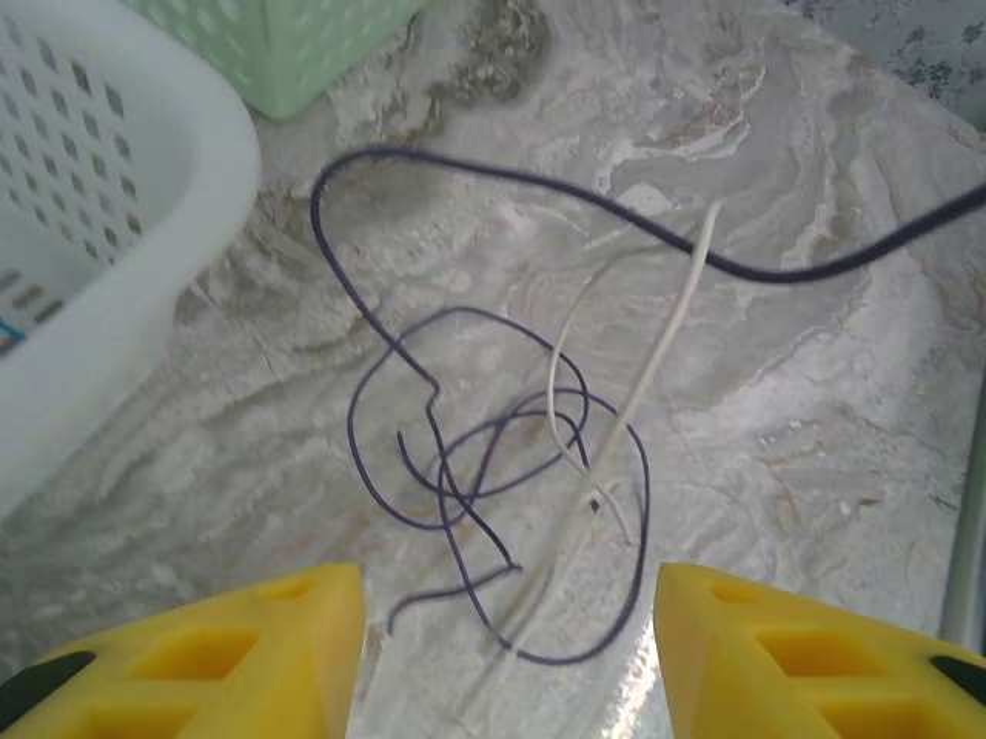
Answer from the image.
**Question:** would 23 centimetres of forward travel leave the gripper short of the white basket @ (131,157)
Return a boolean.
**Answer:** False

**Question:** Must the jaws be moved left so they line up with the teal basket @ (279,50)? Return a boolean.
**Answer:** True

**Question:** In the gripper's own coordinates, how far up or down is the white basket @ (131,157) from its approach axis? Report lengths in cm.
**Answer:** 5.4 centimetres up

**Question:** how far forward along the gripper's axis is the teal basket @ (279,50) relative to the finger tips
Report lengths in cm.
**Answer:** 18.9 centimetres

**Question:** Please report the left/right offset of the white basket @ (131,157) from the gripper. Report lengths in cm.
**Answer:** 10.0 centimetres to the left

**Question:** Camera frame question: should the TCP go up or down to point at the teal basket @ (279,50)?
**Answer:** Up

